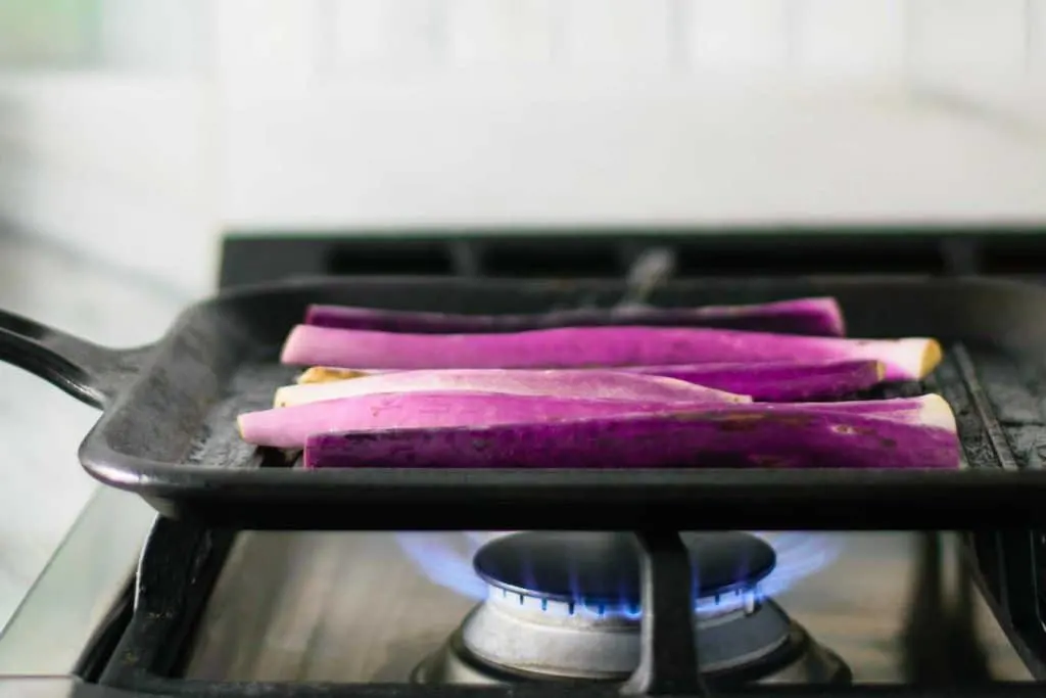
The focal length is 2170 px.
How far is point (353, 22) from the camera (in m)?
0.713
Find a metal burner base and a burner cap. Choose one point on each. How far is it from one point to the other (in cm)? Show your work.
Metal burner base: at (759, 670), depth ≈ 52.7 cm
Burner cap: at (613, 564), depth ≈ 54.6 cm
Gap across the image ≈ 4.2 cm
Depth gap = 54.6 − 52.7 = 1.9 cm
Total distance = √(gap across the image² + depth gap²) = √(4.2² + 1.9²) = 4.6 cm
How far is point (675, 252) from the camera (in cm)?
71.9
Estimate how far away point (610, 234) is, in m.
0.721
